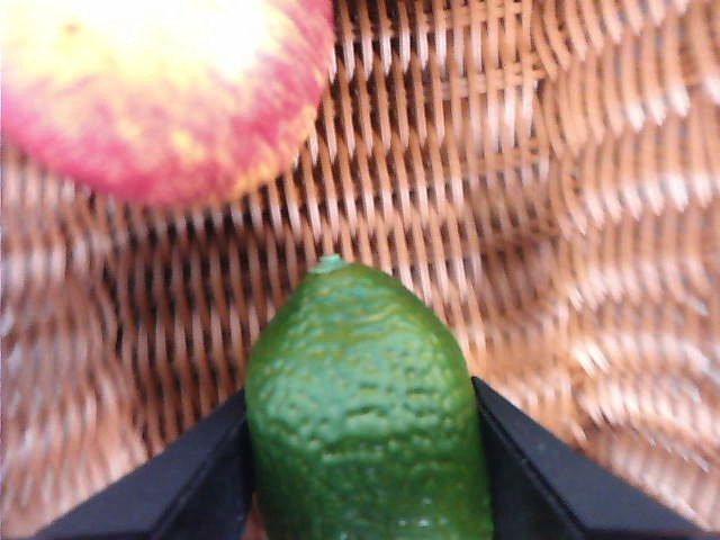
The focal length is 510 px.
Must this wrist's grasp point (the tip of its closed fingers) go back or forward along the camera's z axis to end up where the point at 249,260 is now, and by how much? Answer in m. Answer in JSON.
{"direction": "forward", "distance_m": 0.029}

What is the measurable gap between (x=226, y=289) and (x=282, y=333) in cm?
5.9

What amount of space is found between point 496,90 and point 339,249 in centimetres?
6.7

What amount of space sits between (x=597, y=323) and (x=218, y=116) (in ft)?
0.370

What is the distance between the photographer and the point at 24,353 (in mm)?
125

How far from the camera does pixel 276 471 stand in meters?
0.089

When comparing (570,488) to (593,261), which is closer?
(570,488)

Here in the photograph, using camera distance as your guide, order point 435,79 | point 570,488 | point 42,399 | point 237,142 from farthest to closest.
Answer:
point 435,79 > point 42,399 > point 237,142 > point 570,488

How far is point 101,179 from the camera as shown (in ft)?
0.315

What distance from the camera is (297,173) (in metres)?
0.153

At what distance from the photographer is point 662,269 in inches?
4.85

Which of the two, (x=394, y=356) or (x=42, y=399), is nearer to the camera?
(x=394, y=356)

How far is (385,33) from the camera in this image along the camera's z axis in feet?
0.493

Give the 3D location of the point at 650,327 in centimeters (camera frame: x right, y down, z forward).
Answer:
(7.1, 1.4, 12.9)

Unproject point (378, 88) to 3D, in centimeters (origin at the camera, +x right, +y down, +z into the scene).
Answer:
(0.3, -5.4, 15.2)

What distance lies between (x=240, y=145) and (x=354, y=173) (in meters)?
0.057

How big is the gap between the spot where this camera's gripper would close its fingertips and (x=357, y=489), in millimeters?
40

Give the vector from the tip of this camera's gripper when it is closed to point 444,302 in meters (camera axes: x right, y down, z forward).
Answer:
(0.022, -0.020, 0.033)

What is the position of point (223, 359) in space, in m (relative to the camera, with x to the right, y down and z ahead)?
(-0.044, 0.027, 0.153)

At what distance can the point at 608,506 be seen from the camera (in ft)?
0.234

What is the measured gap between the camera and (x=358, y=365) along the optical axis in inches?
3.53

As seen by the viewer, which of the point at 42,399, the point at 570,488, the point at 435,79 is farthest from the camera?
the point at 435,79

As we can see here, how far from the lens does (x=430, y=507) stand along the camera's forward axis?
86mm

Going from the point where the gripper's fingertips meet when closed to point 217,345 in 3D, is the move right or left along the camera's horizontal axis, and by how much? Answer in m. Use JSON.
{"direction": "left", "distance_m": 0.046}

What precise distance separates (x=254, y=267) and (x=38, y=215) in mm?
56

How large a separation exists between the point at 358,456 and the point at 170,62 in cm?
7.3

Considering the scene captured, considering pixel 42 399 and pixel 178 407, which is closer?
pixel 42 399
